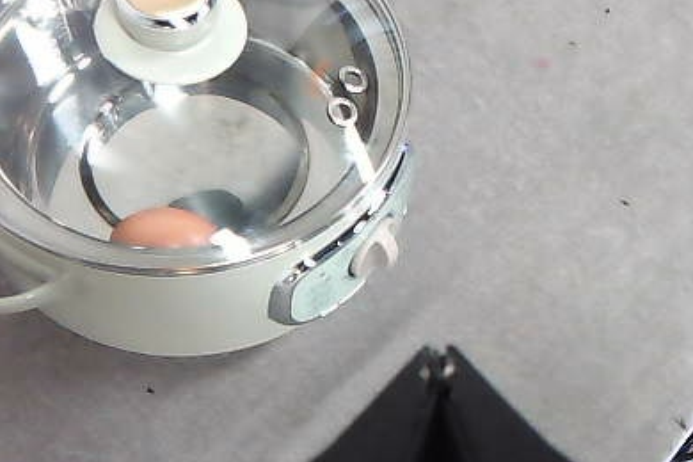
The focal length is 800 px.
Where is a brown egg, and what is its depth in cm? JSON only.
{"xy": [162, 226], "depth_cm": 42.3}
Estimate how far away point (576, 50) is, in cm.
65.9
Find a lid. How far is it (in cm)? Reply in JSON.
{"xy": [166, 77], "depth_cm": 38.2}
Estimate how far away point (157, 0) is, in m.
0.371
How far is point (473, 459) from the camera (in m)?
0.092
